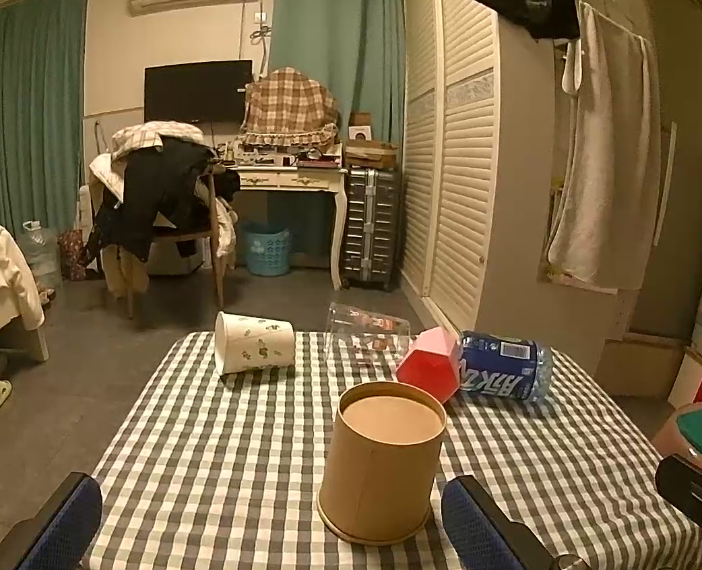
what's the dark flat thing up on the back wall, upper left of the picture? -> a flat-screen TV or monitor
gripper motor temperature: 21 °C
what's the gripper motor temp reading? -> 21 °C
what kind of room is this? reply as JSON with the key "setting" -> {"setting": "lived-in room in a home"}
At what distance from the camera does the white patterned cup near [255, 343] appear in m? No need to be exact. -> It's about 0.43 metres away.
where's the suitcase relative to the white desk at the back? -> The suitcase is standing on the floor just to the right of the desk.
